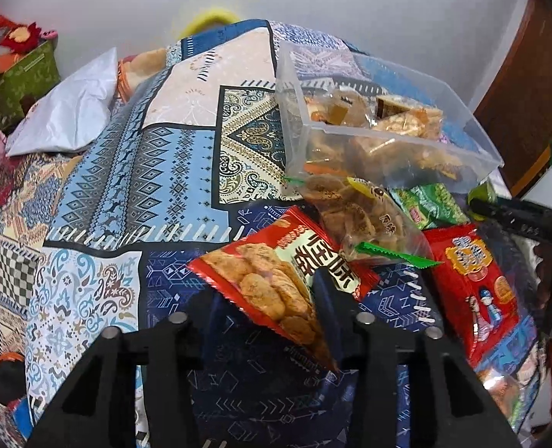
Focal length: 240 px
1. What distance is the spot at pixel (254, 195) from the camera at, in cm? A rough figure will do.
19 cm
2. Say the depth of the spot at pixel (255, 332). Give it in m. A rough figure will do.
0.13 m
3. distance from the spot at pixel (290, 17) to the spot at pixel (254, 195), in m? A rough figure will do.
1.23 m
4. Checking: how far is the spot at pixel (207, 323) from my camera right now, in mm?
79 mm
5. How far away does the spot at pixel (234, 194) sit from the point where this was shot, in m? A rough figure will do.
0.19 m
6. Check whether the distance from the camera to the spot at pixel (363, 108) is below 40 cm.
yes
